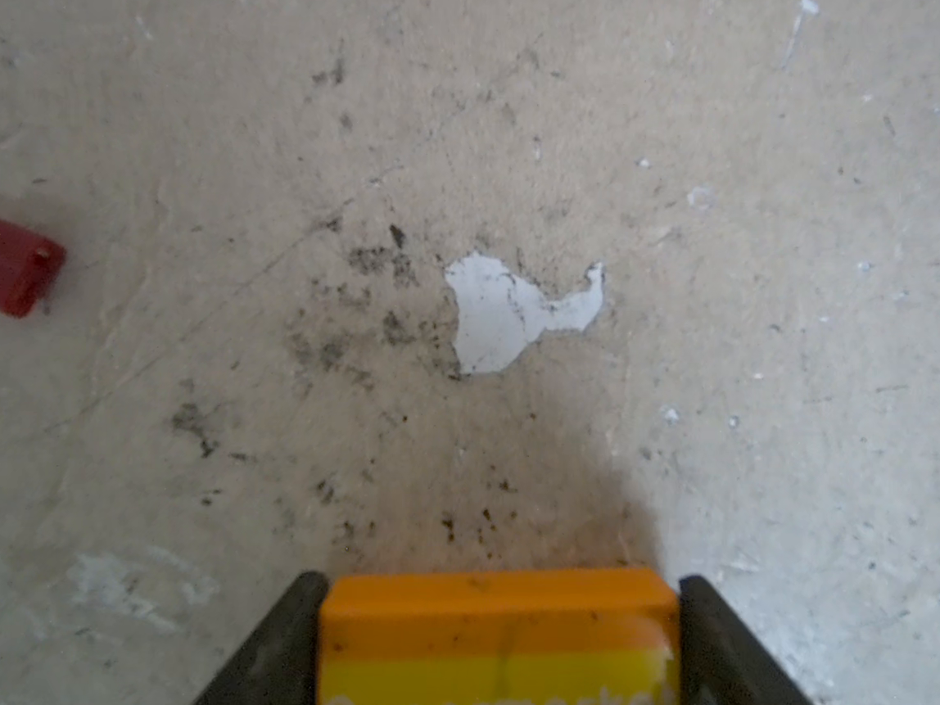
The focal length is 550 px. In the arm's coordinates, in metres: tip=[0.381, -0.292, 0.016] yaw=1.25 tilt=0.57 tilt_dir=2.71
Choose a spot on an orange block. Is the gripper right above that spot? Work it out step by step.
Orange block: at (498, 698)
Going straight down, the gripper lands at: (497, 616)
Gap right in the image ≈ 0.000 m
Gap up in the image ≈ -0.005 m
Image right, in the arm's axes = (cos(yaw), sin(yaw)) = (cos(1.25), sin(1.25)) = (0.315, 0.949)
Image up, in the arm's axes = (-sin(yaw), cos(yaw)) = (-0.949, 0.315)
Move = gap right × image right + gap up × image up = 0.000 × (0.315, 0.949) + (-0.005) × (-0.949, 0.315) = (0.005, -0.002) m
New position = tip + move = (0.381, -0.292) + (0.005, -0.002) = (0.386, -0.294) m
Distance to move = √(0.005² + (-0.002)²) = 0.005 m
Lined up (within 0.02 m)? 0.005 < 0.02, so yes
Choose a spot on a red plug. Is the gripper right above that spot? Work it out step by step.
Red plug: at (4, 265)
Going straight down, the gripper lands at: (497, 616)
Gap right in the image ≈ -0.082 m
Gap up in the image ≈ 0.055 m
Image right, in the arm's axes = (cos(yaw), sin(yaw)) = (cos(1.25), sin(1.25)) = (0.315, 0.949)
Image up, in the arm's axes = (-sin(yaw), cos(yaw)) = (-0.949, 0.315)
Move = gap right × image right + gap up × image up = -0.082 × (0.315, 0.949) + 0.055 × (-0.949, 0.315) = (-0.078, -0.060) m
New position = tip + move = (0.381, -0.292) + (-0.078, -0.060) = (0.303, -0.352) m
Distance to move = √((-0.078)² + (-0.060)²) = 0.098 m
Lined up (within 0.02 m)? 0.098 ≥ 0.02, so no
